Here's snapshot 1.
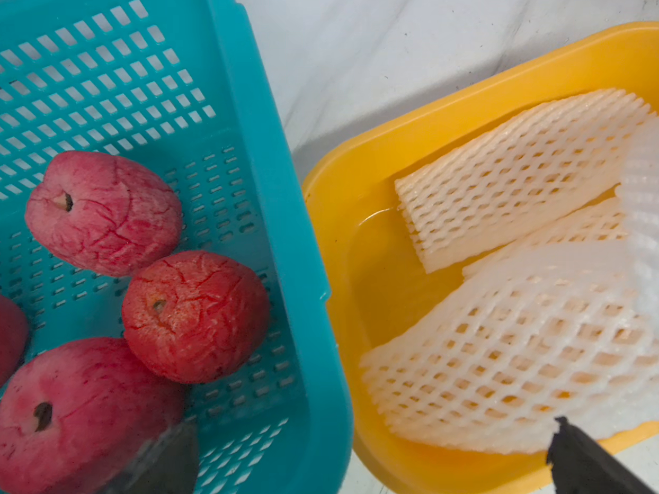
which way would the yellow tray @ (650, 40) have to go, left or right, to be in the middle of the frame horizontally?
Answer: Left
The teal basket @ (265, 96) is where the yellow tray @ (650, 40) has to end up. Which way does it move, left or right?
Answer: Left
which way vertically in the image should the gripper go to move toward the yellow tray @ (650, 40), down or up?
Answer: Up
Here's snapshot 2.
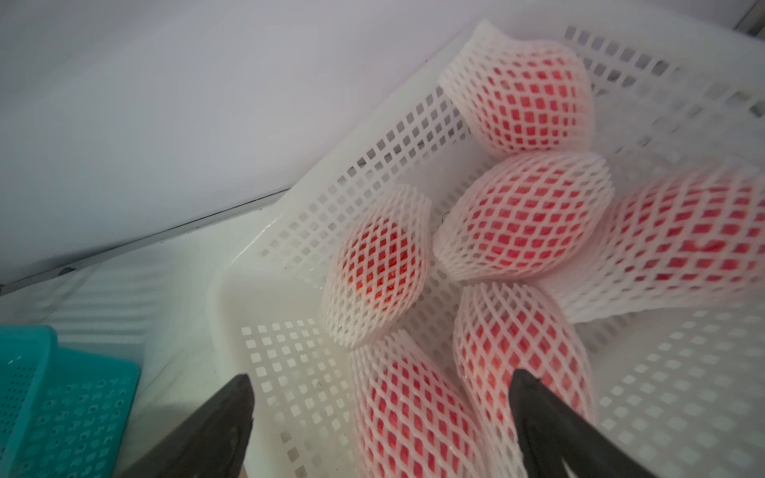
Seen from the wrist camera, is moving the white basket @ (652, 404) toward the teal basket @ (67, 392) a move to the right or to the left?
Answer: Left
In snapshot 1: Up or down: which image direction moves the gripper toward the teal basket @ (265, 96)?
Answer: Up
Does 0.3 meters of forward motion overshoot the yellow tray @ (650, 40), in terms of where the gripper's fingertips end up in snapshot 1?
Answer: Yes
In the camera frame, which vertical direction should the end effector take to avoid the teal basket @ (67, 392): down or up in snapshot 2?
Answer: Up
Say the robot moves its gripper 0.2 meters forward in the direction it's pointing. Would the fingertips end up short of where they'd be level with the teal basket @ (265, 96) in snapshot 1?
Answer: No
